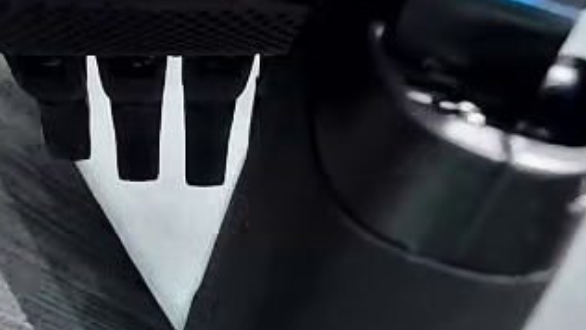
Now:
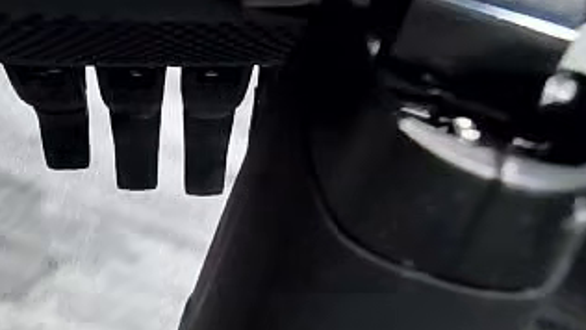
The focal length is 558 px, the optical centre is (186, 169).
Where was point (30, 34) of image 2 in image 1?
on the gripper
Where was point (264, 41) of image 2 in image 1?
on the gripper
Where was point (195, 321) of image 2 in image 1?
on the gripper
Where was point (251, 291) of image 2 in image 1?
on the gripper
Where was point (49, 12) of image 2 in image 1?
on the gripper
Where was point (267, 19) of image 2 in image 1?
on the gripper
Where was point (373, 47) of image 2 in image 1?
on the gripper
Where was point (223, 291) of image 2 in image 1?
on the gripper
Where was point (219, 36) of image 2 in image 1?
on the gripper
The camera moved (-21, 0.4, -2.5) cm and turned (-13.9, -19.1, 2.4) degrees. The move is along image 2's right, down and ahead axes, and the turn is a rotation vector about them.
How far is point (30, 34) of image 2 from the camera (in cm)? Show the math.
Match in image 1: it moves with the camera, so can't triangulate
Depth ≈ 7.2 cm
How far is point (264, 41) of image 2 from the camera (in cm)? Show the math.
Match in image 1: it moves with the camera, so can't triangulate
Depth ≈ 7.0 cm
